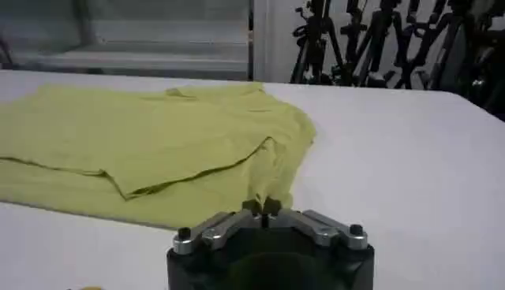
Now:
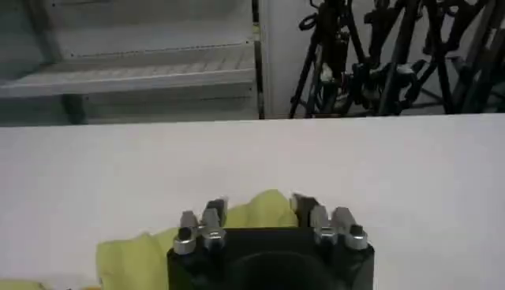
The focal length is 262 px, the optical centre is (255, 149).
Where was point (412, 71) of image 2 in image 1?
[383, 78]
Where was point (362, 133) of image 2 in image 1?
[295, 89]
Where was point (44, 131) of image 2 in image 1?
[94, 76]
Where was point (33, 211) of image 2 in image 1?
[97, 104]
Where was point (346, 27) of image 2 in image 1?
[325, 35]
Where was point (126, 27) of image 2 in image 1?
[150, 20]
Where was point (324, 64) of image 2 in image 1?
[310, 64]
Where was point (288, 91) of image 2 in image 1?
hidden
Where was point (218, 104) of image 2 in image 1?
hidden
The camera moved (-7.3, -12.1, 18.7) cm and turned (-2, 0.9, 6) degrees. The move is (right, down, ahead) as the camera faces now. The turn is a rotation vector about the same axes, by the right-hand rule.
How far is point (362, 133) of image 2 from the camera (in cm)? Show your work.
Same point in image 1: (295, 89)
Lens distortion: small
Without the rotation = (295, 89) rotated by (2, -0.9, -6) degrees = (284, 76)
Shift in x = 284 − 362 = -78 px
Pixels from centre = 284 − 255 = 29 px
Depth = (focal length × move right − pixels from centre × move ahead) ÷ shift = (262 × (-7.3) − 29 × 18.7) ÷ (-78) = (-1912.6 − 542.3) ÷ (-78) = -2454.9 ÷ (-78) = 31.5 cm
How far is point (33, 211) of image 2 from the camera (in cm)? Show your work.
Same point in image 1: (97, 104)
Lens distortion: small
Without the rotation = (97, 104) rotated by (2, -0.9, -6) degrees = (86, 111)
Shift in y = 111 − 211 = -100 px
Pixels from centre = 111 − 149 = -38 px
Depth = (focal length × move down − pixels from centre × move ahead) ÷ shift = (262 × (-12.1) − (-38) × 18.7) ÷ (-100) = (-3170.2 − (-710.6)) ÷ (-100) = -2459.6 ÷ (-100) = 24.6 cm
